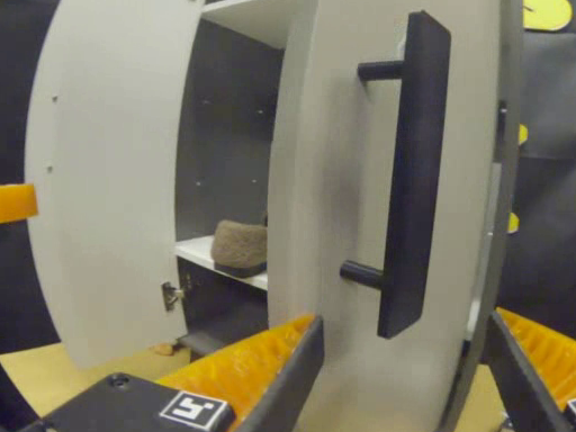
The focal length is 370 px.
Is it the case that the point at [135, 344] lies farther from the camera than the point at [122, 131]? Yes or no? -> yes
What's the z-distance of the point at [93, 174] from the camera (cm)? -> 45.8
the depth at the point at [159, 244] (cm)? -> 57.5
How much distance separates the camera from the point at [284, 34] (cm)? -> 59.7
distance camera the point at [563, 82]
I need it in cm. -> 55.5
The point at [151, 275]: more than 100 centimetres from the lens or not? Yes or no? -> no
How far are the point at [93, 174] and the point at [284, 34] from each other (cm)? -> 43.2
